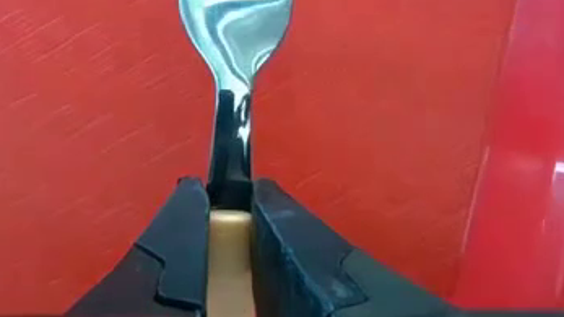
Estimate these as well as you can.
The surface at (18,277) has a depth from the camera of 151 mm.
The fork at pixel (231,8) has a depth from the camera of 111 mm.
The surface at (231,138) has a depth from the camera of 103 mm.
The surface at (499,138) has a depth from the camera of 168 mm.
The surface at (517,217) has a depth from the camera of 167 mm.
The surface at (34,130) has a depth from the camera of 154 mm.
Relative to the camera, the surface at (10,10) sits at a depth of 155 mm.
